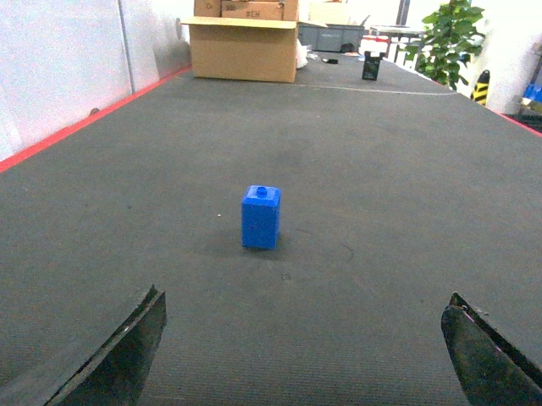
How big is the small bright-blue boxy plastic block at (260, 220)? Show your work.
True size ~ 8.2 cm
Edges: (260, 186), (260, 248)
Size in the image = 248 - 186 = 62 px
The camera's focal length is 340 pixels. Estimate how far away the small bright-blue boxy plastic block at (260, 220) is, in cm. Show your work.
Depth = focal length * true size / size in the image = 340 * 8.2 / 62 = 45.0 cm
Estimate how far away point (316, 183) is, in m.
0.64
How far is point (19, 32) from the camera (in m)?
0.72
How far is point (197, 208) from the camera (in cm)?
54.3
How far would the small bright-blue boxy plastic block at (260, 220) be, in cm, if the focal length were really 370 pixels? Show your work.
Depth = focal length * true size / size in the image = 370 * 8.2 / 62 = 48.9 cm
